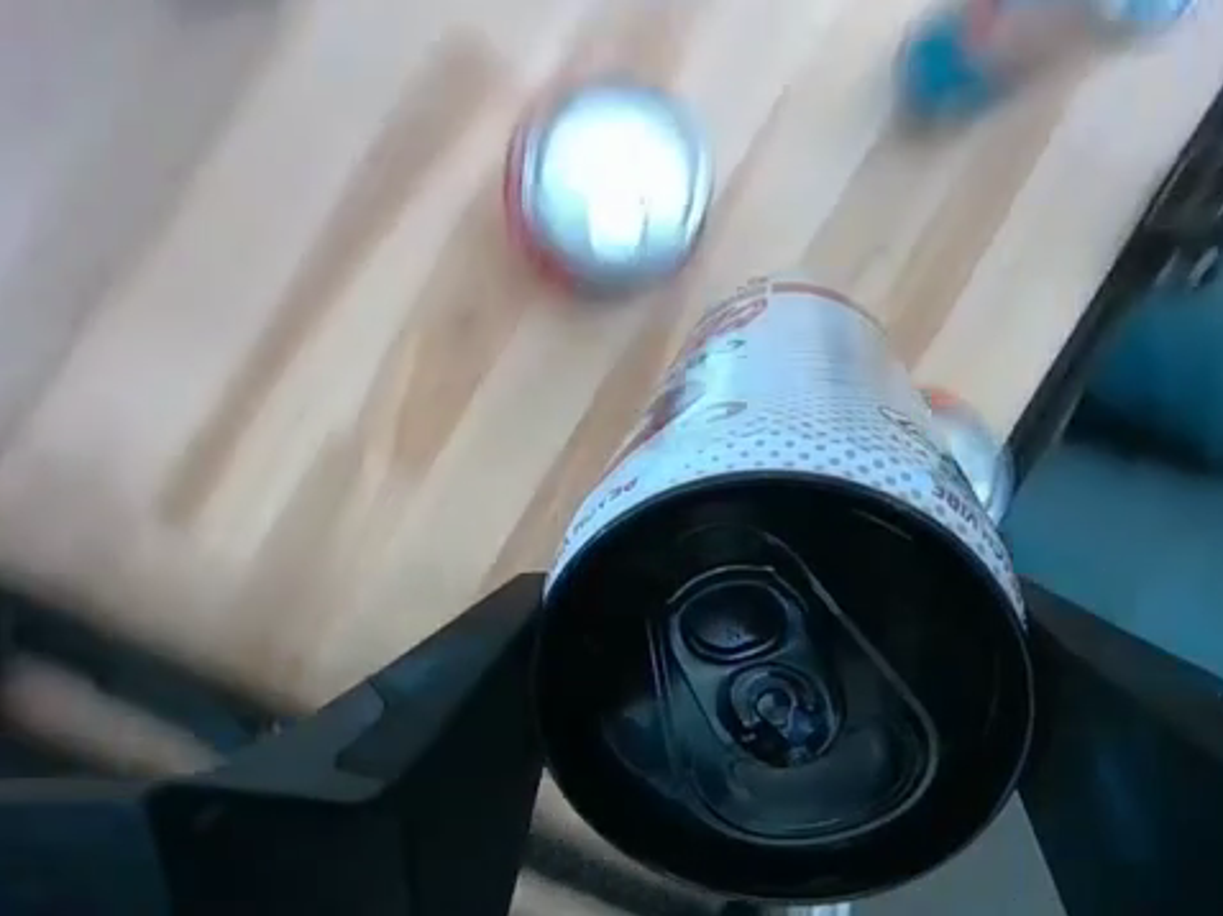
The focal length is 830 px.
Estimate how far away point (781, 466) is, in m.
0.085
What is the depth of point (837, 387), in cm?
11.1
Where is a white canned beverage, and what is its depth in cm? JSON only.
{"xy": [784, 676], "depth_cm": 9.3}
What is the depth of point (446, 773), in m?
0.068
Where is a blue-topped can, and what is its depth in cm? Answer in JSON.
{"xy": [983, 42], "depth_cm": 33.0}
